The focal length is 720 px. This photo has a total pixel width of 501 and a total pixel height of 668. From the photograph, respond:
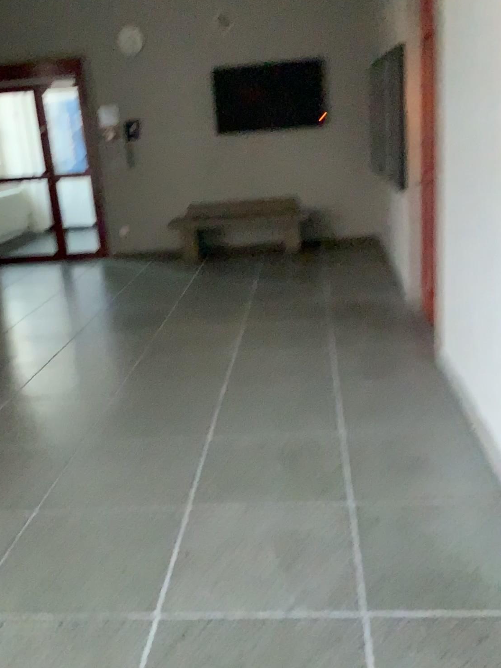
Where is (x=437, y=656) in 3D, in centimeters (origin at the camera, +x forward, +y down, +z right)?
(211, 93, 54)

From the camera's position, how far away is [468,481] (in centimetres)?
301

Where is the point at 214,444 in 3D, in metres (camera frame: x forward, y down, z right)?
(3.52, 0.54, -0.17)

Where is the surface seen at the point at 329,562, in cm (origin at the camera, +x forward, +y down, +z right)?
(257, 81, 28)

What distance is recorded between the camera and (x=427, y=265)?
486 centimetres

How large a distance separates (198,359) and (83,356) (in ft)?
2.80

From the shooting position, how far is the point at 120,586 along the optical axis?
2543 millimetres

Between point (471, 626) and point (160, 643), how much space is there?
3.13 ft

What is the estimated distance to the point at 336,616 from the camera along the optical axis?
2305mm

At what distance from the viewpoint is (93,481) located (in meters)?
3.27

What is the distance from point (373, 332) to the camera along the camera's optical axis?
16.4 ft

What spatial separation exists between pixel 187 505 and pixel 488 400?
151 centimetres

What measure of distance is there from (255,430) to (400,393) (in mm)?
874

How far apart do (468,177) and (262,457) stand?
5.88ft

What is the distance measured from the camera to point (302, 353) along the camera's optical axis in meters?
4.69

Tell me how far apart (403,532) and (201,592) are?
0.79m

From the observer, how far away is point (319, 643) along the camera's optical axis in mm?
2199

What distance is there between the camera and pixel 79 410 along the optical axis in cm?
407
